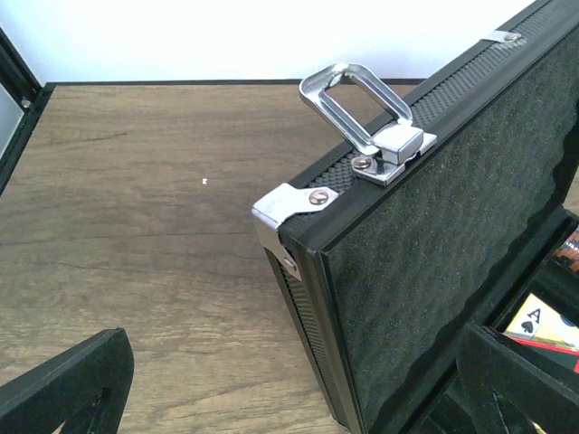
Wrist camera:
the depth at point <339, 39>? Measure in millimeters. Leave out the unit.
465
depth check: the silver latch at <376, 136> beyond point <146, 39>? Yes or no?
No
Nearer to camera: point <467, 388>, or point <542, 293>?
point <467, 388>
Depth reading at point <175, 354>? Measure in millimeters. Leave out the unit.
291
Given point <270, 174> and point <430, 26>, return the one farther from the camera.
point <430, 26>
